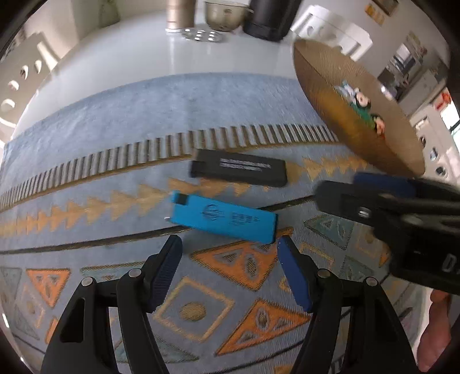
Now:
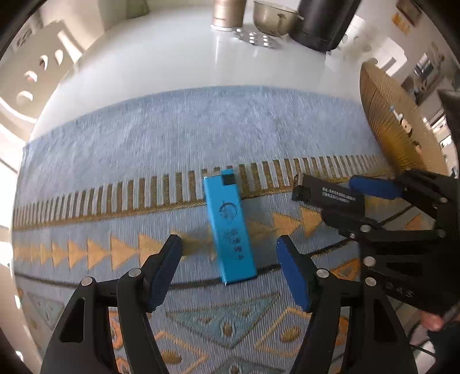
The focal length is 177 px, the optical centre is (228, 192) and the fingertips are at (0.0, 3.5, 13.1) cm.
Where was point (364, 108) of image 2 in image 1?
[300, 82]
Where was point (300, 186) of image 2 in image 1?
[196, 161]
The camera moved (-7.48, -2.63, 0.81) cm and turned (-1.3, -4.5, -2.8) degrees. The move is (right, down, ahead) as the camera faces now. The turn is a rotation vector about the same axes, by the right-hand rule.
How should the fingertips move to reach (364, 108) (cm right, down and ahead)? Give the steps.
In image 1: (300, 82)
Lens distortion: too large to triangulate
Estimated depth: about 16.5 cm
Right of the camera: about 18.4 cm
Down from the camera: about -11.3 cm
Offset = (right, down, depth) - fingertips = (18.4, -11.3, 16.5) - (0.0, 3.5, 13.1) = (18.4, -14.8, 3.4) cm
Would the fingertips close on that exact spot? no
